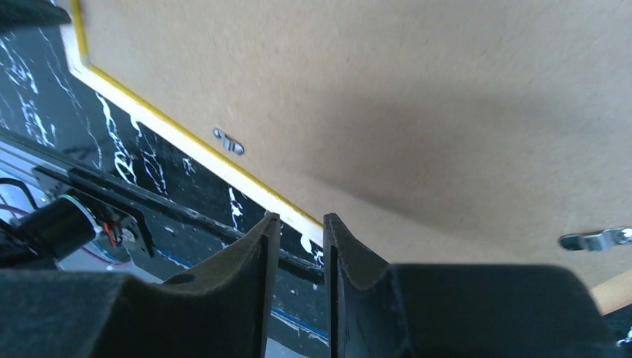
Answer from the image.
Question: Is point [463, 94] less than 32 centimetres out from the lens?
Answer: Yep

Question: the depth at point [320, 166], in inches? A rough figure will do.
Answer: 7 inches

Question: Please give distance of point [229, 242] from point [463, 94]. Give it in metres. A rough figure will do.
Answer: 0.23 metres

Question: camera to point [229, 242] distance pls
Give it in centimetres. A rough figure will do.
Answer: 29 centimetres

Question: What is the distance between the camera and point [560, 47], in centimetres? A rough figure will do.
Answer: 11 centimetres

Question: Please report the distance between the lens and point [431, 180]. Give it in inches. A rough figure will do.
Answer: 6 inches

